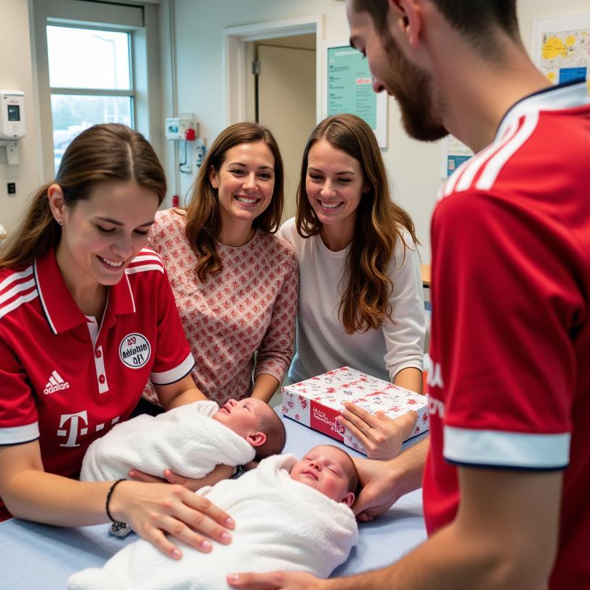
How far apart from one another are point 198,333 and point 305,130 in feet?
14.7

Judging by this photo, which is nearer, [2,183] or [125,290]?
[125,290]

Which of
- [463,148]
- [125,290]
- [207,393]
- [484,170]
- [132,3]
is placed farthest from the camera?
[132,3]

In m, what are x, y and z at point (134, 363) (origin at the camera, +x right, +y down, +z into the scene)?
(-0.37, 0.16, 1.63)

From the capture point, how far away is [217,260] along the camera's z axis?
2.14m

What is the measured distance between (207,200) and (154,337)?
0.63m

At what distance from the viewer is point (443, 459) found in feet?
2.73

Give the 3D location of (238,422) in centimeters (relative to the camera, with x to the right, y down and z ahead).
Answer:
(-13, 29, 162)

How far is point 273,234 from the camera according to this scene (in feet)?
7.47

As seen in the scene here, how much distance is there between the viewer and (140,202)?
4.74ft

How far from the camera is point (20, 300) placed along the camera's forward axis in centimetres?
142

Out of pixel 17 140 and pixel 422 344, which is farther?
pixel 17 140

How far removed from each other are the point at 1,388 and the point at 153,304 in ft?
1.47

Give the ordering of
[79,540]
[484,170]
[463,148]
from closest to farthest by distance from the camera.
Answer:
[484,170]
[79,540]
[463,148]

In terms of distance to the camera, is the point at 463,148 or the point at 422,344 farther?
the point at 463,148

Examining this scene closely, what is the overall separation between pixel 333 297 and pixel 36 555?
4.04ft

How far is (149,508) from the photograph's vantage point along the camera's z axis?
118 centimetres

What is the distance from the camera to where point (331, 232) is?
7.42 feet

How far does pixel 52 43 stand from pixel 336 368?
15.5ft

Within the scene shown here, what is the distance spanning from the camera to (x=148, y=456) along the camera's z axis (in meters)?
1.44

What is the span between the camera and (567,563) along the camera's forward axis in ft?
2.69

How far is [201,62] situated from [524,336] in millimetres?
5746

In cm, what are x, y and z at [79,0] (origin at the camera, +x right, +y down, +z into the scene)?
(-174, -237, 578)
